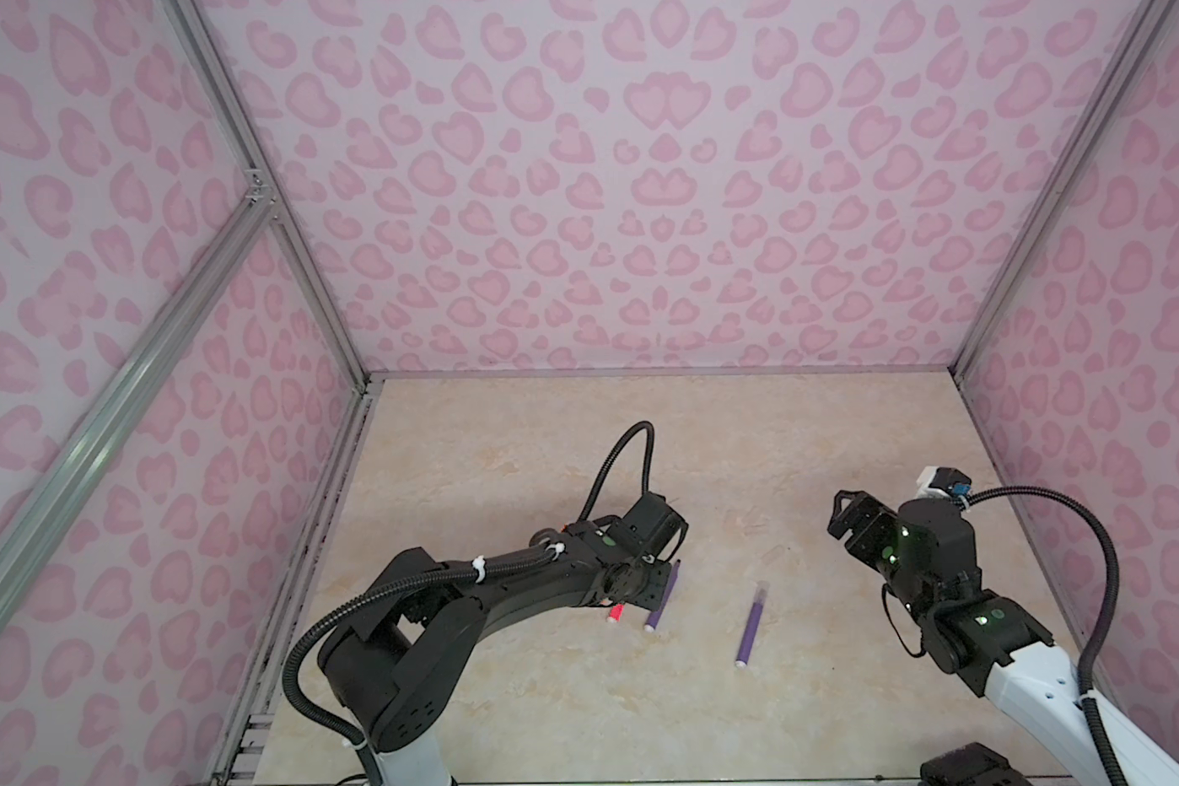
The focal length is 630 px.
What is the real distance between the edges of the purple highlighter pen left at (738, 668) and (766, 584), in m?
0.133
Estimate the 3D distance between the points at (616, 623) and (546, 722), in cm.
15.8
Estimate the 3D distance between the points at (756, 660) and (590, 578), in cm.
37.7
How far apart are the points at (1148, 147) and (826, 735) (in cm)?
88.0
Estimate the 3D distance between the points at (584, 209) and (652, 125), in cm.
16.5
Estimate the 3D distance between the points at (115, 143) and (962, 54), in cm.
103.9
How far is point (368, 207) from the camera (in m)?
0.994
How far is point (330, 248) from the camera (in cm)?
105.4
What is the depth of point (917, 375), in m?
1.240
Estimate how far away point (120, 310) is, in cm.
70.4
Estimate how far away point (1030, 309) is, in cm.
107.1
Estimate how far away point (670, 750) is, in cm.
80.9
